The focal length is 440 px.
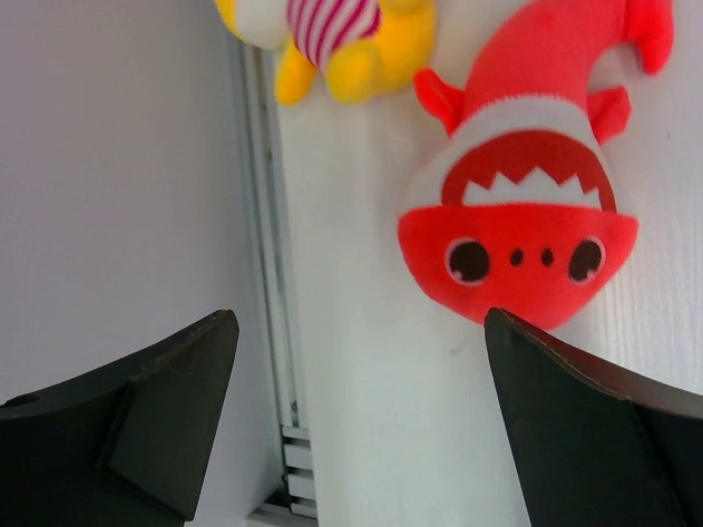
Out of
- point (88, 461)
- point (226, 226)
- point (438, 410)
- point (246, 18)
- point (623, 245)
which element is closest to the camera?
point (88, 461)

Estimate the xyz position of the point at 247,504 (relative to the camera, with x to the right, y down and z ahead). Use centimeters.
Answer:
(-10.2, 23.6, 42.4)

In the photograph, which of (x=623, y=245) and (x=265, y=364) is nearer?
(x=623, y=245)

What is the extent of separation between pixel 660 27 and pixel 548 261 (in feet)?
0.486

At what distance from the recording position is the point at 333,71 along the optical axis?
266 millimetres

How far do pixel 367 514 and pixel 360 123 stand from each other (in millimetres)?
322

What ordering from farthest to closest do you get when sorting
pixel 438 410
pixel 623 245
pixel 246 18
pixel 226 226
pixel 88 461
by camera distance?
pixel 226 226
pixel 438 410
pixel 246 18
pixel 623 245
pixel 88 461

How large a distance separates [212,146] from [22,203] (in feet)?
0.563

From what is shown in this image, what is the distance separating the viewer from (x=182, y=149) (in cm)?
37.3

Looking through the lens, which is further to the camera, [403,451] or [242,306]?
[242,306]

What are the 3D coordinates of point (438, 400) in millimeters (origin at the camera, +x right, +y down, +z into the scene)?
(66, 104, 327)

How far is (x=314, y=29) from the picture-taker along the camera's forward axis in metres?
0.276

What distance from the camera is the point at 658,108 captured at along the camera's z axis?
0.249m

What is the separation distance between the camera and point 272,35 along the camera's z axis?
305 mm

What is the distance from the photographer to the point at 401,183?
32.4 centimetres

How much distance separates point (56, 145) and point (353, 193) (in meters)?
0.204

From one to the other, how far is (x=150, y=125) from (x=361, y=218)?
0.604ft

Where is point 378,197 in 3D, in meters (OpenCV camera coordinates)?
(0.021, -0.050, 0.333)

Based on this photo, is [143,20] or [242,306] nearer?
[143,20]

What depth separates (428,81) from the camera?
0.805 ft

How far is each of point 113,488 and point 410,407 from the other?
0.932ft

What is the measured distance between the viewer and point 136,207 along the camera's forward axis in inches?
13.07

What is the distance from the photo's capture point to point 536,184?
0.643ft
